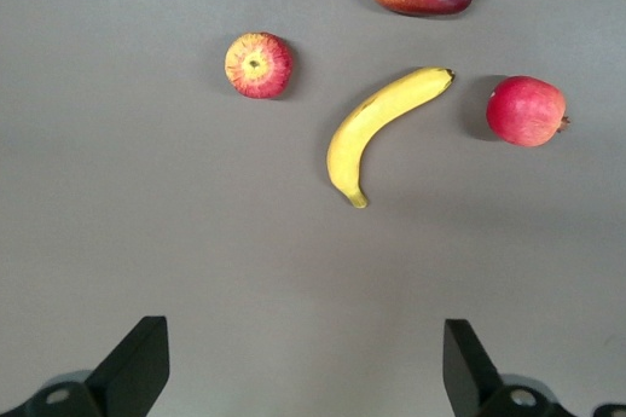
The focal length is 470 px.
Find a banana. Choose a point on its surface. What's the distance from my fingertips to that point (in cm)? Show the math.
Where the fingertips would meet: pixel (305, 343), depth ≈ 16.4 cm
Banana: pixel (376, 129), depth ≈ 52.9 cm
Ahead = object depth − fingertip depth = 52.9 − 16.4 = 36.5 cm
Right of the fingertips ≈ 5.7 cm
Down from the fingertips ≈ -10.3 cm
Total distance = √(ahead² + right² + down²) = √(36.5² + 5.7² + (-10.3)²) = 38.4 cm
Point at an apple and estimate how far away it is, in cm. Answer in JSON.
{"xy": [260, 65], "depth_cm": 48.9}
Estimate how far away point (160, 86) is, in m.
0.562
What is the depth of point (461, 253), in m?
0.595
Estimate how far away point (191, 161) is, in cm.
58.3
